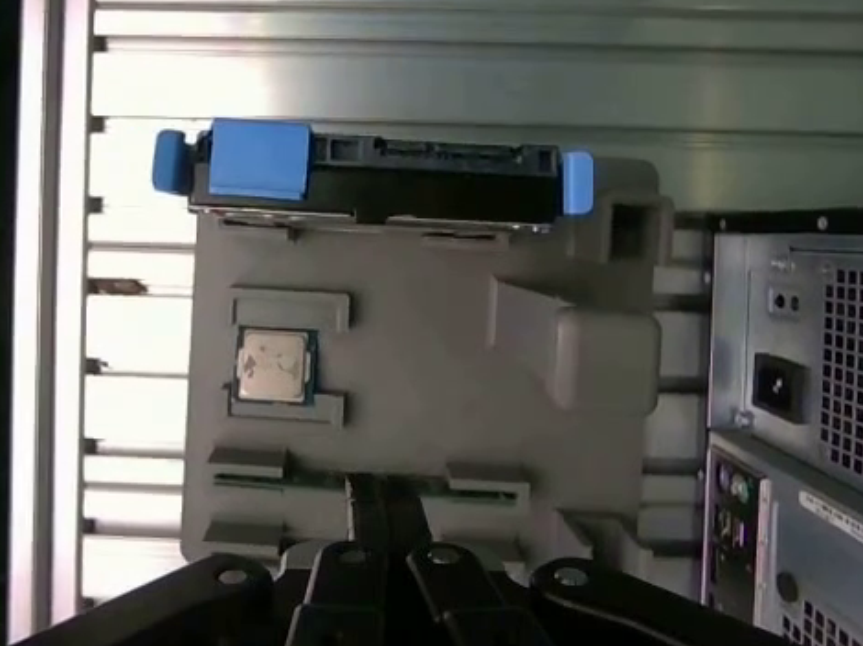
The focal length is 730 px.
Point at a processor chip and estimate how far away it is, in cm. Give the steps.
Position in the image: (274, 371)
Opposite edges: (235, 363), (312, 368)
Span in the image = √((312 - 235)² + (368 - 363)²) = 77 px
Physical span ≈ 3.6 cm
Depth = focal length · physical span / span in the image = 730 · 3.6 / 77 = 34.1 cm
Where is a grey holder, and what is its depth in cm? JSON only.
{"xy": [476, 382], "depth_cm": 34.6}
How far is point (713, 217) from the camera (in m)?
0.34
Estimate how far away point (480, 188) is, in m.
0.20
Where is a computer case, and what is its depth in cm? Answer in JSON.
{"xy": [823, 400], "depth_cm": 28.0}
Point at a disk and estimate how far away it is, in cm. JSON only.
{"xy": [375, 173], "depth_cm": 19.9}
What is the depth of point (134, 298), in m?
0.36
